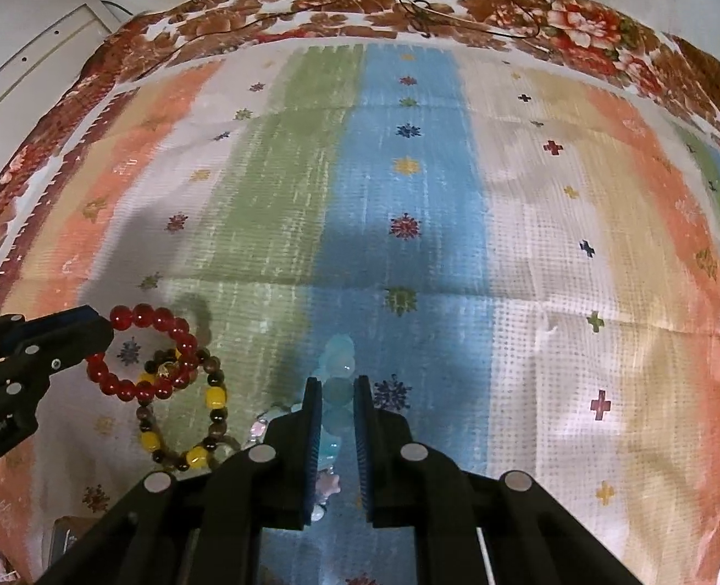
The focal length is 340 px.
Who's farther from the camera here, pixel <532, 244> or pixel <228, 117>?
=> pixel <228, 117>
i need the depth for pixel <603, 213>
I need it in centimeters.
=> 23.2cm
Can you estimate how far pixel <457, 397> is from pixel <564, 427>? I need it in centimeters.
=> 7.4cm
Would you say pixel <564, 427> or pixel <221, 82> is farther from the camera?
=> pixel <221, 82>
